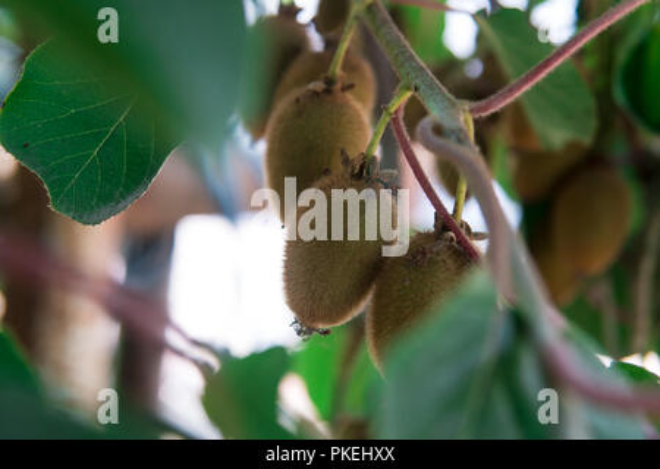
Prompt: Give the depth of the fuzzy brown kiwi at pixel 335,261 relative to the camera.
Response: 0.495 meters

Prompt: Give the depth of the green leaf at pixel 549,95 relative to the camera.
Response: 0.656 meters

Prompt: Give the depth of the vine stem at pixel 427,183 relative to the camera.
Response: 0.478 meters

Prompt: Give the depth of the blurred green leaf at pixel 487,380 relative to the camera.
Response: 0.368 meters

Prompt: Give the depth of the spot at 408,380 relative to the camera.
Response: 0.352 meters

